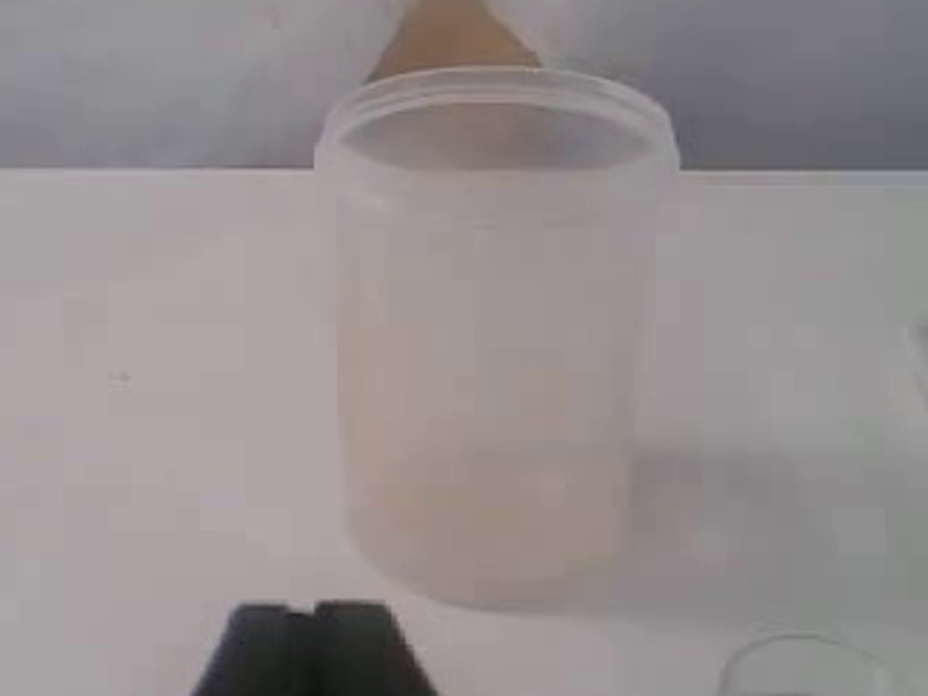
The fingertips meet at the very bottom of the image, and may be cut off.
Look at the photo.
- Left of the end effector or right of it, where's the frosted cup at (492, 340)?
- right
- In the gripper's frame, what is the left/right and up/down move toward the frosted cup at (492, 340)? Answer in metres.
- right by 0.052 m and down by 0.065 m
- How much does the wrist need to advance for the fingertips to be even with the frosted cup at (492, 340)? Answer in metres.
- roughly 0.239 m
